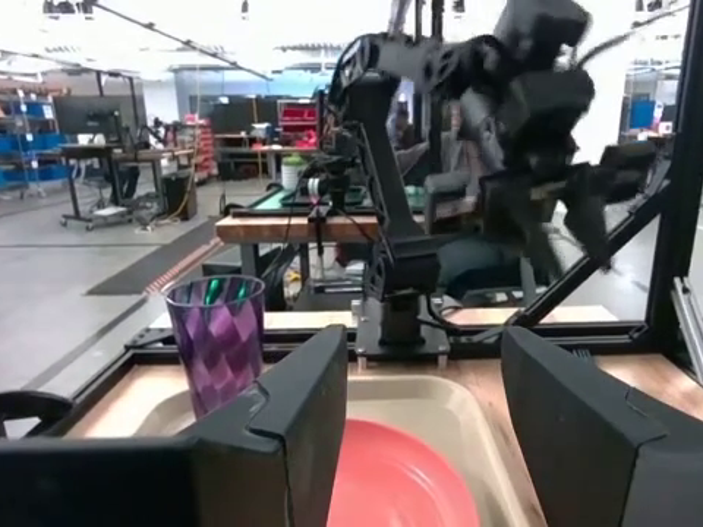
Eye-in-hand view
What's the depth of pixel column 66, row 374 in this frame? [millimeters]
approx. 2263 mm

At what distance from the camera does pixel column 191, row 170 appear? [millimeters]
approx. 5219 mm

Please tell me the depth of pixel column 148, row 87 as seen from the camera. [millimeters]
approx. 5217 mm

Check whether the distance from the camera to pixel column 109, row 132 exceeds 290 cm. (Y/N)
Y

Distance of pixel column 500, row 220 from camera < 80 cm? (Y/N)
Y

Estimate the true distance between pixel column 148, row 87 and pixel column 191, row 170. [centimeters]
approx. 98.5 cm

